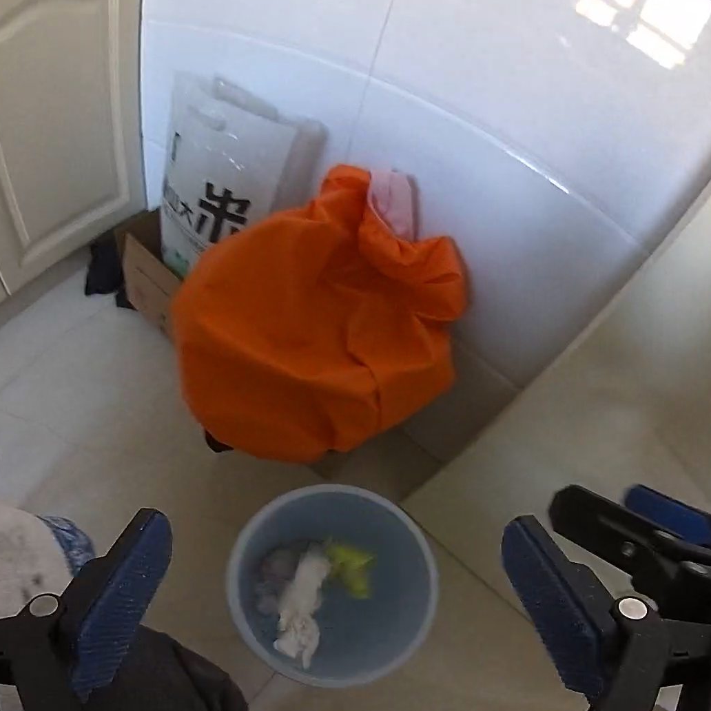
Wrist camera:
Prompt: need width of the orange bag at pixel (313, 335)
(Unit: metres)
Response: 0.377

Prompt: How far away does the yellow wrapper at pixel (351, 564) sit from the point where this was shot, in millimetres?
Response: 642

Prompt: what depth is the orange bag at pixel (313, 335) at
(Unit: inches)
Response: 19.8

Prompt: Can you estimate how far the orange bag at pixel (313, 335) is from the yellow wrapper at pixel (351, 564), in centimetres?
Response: 36.7

